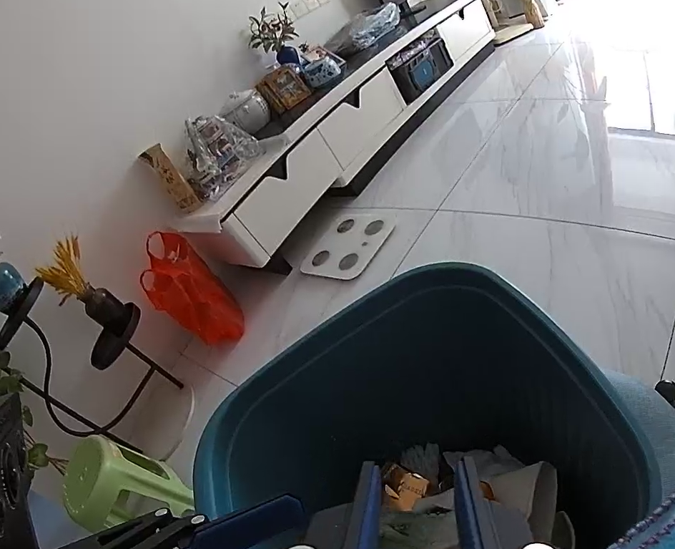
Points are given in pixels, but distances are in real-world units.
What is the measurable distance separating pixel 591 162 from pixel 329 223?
0.967m

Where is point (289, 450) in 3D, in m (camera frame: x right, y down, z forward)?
(-0.031, 0.104, 0.248)

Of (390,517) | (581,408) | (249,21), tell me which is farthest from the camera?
(249,21)

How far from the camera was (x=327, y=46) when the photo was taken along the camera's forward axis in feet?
6.330

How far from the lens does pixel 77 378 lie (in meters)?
1.342

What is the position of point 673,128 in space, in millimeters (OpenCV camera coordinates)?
(1139, -603, 1174)

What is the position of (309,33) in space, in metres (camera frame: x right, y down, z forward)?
(-0.175, -1.162, 1.878)

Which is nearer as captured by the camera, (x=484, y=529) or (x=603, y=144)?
(x=484, y=529)

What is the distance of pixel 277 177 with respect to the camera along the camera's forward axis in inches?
59.29

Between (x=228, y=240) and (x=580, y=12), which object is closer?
(x=228, y=240)

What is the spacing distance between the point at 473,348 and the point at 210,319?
4.368 ft

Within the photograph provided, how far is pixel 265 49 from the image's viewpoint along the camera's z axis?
172.5 cm

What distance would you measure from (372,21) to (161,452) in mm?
2062

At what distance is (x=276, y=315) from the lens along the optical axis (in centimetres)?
147.5

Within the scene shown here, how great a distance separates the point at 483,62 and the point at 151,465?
246.4 centimetres

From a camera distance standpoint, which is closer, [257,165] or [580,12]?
[257,165]

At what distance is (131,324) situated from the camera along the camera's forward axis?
1245 millimetres

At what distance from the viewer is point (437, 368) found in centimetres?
25.0

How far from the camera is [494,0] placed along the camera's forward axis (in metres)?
2.369

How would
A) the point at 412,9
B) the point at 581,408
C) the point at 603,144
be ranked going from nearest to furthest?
the point at 581,408
the point at 603,144
the point at 412,9

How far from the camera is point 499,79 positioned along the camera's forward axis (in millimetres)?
1976

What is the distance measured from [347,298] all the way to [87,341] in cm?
93.2

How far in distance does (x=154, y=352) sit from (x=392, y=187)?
3.588 feet
